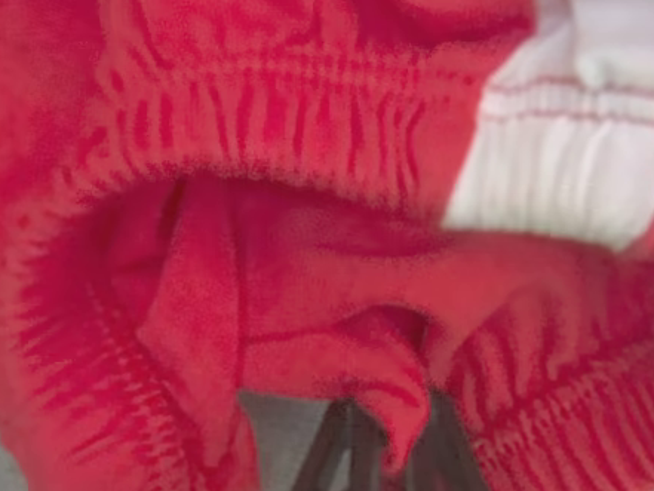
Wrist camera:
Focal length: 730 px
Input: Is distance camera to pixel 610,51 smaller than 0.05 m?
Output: no
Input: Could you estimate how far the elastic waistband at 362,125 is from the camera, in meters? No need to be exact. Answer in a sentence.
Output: It's 0.08 m away.
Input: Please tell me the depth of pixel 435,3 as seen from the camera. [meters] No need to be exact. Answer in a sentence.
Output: It's roughly 0.09 m from the lens.
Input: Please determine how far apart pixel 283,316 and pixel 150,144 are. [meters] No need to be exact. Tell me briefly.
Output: About 0.03 m, straight-line.
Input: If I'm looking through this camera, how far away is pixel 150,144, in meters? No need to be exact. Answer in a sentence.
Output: It's roughly 0.08 m from the lens.
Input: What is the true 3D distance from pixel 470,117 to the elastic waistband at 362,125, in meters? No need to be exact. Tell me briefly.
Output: Straight line: 0.01 m.
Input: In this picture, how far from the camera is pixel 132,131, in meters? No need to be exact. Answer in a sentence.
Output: That's 0.08 m.
